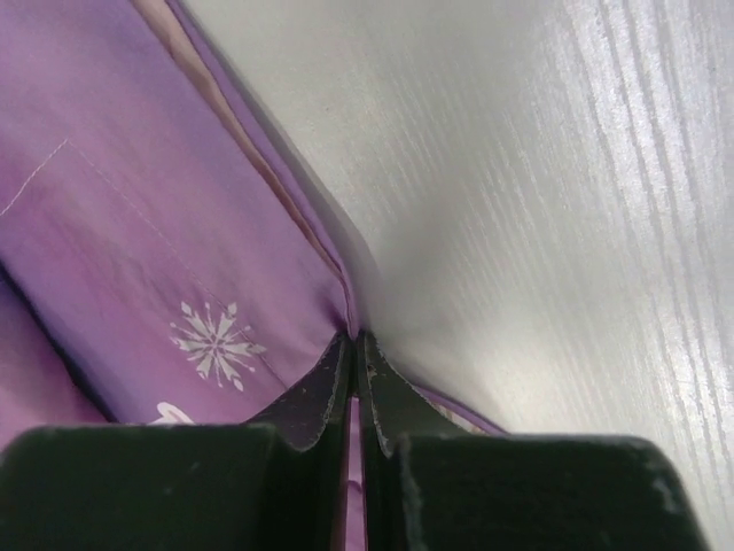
Q: Which one's further back, the point at (445, 194) or the point at (78, 201)?
[a] the point at (445, 194)
[b] the point at (78, 201)
A: b
Q: Distance of the point at (192, 87) relative to the point at (445, 194)?
[a] 7.0 centimetres
[b] 3.7 centimetres
A: a
Q: What's the distance to the point at (591, 25) from the camera position?
[a] 8.8 centimetres
[b] 24.4 centimetres
[c] 14.7 centimetres
[d] 5.3 centimetres
A: a
Q: does the point at (697, 129) exceed 4 centimetres in distance from the camera
[a] Yes
[b] No
A: a
Q: Say the depth of the point at (92, 249).
[a] 15.0 centimetres
[b] 7.2 centimetres
[c] 31.1 centimetres
A: a
